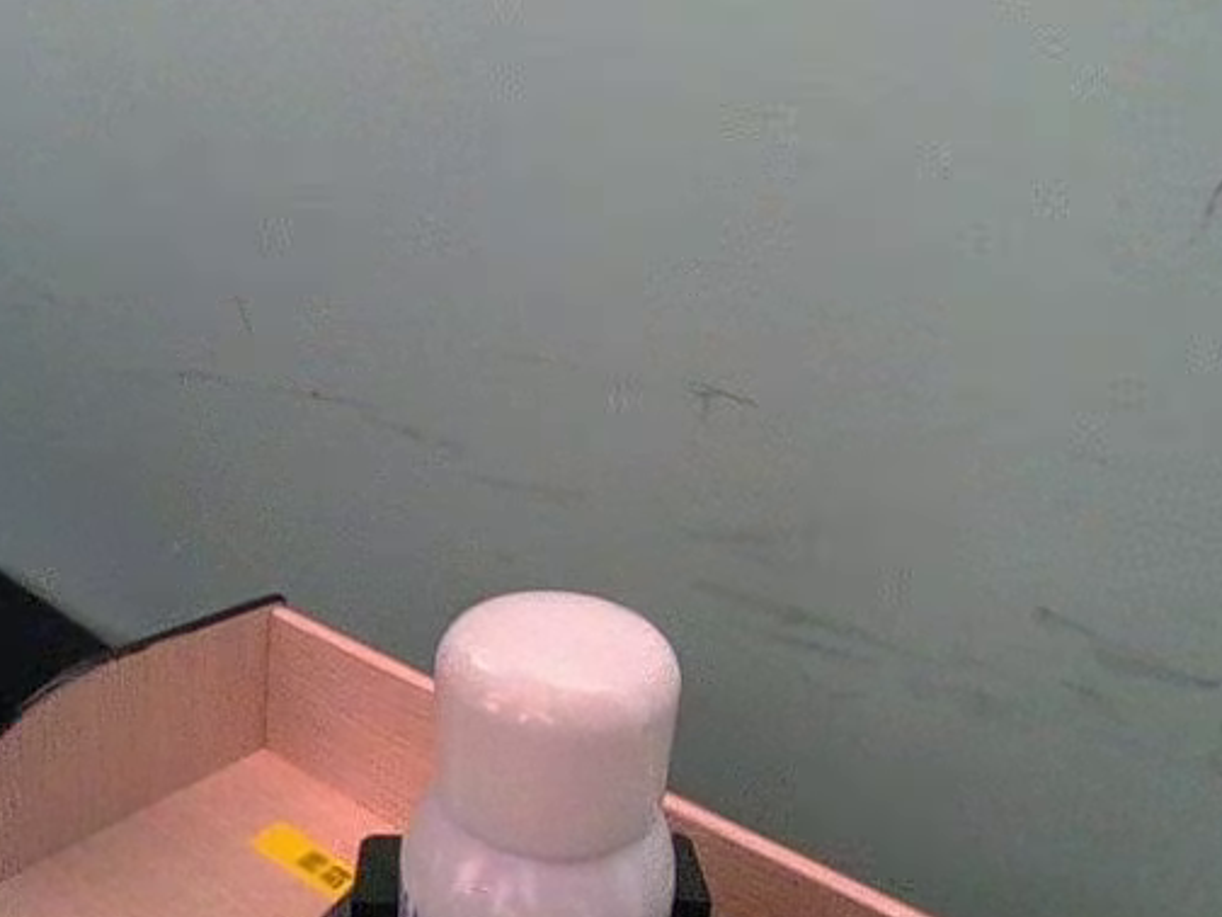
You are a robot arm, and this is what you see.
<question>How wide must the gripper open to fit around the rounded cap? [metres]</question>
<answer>About 0.031 metres</answer>
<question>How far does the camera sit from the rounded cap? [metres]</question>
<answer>About 0.119 metres</answer>
